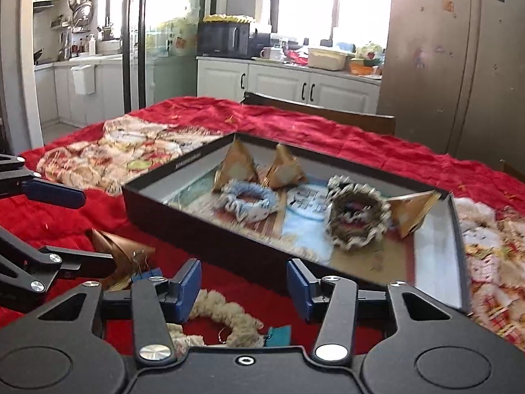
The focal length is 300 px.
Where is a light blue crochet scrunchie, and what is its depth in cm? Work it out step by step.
Position in the image: (247, 212)
Endpoints: (220, 197), (276, 208)
Apparent size = sqrt((276 - 220)^2 + (208 - 197)^2) = 57 px
Real size: about 5.9 cm
Distance from the camera = focal length * real size / apparent size = 300 * 5.9 / 57 = 31.1 cm
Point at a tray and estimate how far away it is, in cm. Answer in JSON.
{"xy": [247, 255], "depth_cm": 22.6}
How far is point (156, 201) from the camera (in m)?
0.257
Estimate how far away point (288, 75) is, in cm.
183.4
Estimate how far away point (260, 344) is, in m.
0.175
